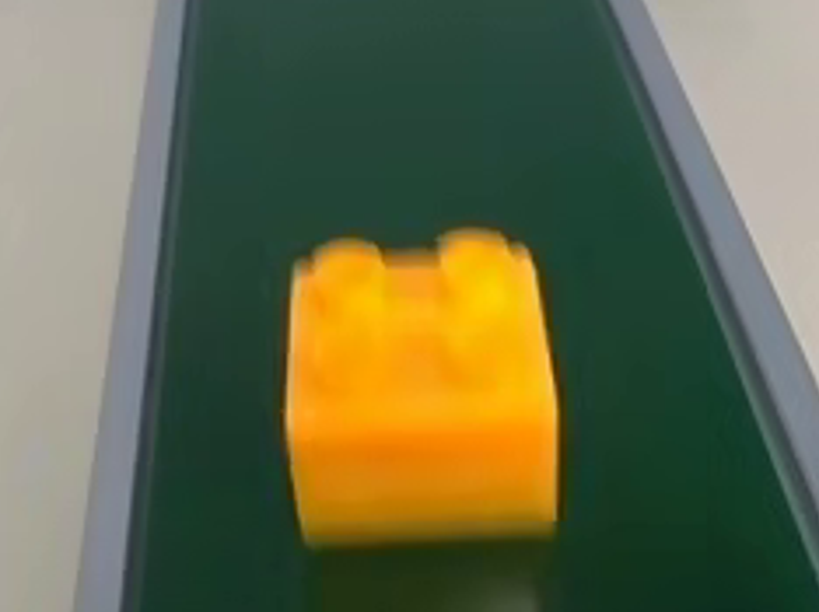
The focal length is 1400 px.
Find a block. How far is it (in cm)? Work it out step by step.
Pixel: (425, 393)
Opposite edges: (286, 394), (555, 380)
Span in pixels = √((555 - 286)² + (394 - 380)²) = 269 px
Actual span ≈ 2.9 cm
Distance from the camera = focal length · actual span / span in pixels = 1400 · 2.9 / 269 = 15.1 cm
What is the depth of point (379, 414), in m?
0.151
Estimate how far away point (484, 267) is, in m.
0.165
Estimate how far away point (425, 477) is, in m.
0.153
